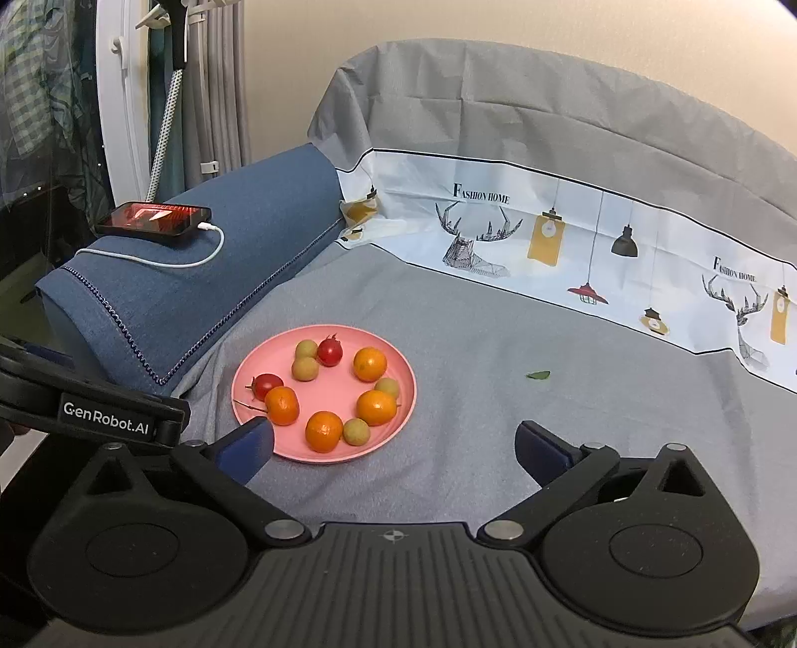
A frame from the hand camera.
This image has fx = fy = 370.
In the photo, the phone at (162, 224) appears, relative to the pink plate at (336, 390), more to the left.
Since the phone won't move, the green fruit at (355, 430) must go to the left in the image to meet it.
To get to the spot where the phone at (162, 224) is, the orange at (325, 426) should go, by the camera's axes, 20.8 cm left, 21.4 cm up and 2.7 cm forward.
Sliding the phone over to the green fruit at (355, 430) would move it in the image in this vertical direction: down.
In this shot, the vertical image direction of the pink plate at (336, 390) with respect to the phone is down.
